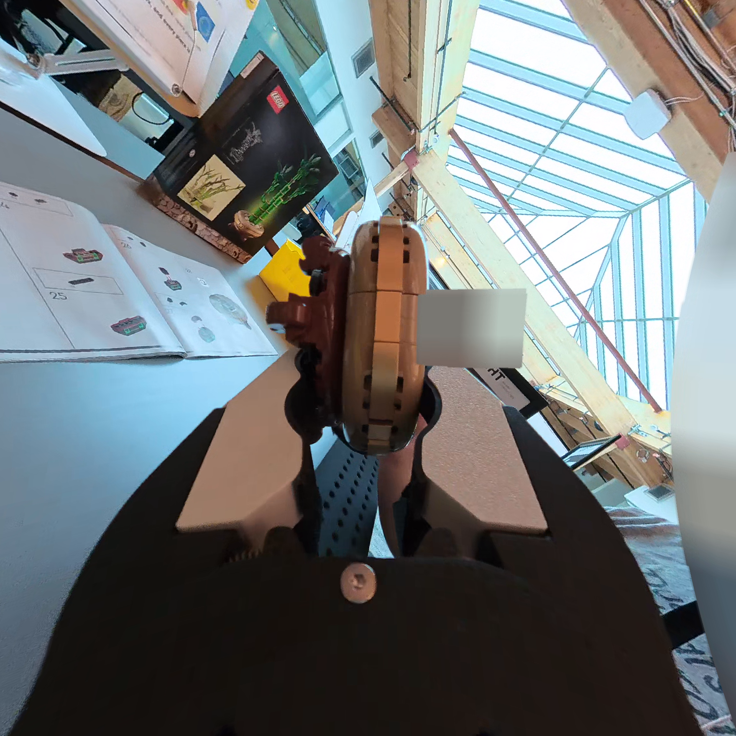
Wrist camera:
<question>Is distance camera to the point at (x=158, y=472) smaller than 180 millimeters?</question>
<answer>Yes.</answer>
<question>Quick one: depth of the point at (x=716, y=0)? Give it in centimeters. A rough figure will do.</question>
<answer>171 centimeters, roughly.</answer>
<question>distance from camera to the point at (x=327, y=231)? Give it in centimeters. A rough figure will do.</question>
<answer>Estimated at 435 centimeters.</answer>
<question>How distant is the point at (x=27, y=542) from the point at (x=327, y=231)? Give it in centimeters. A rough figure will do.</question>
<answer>That's roughly 468 centimeters.</answer>
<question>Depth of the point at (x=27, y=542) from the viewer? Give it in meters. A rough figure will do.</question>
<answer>That's 0.14 meters.</answer>
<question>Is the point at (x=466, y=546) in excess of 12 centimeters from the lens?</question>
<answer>No.</answer>
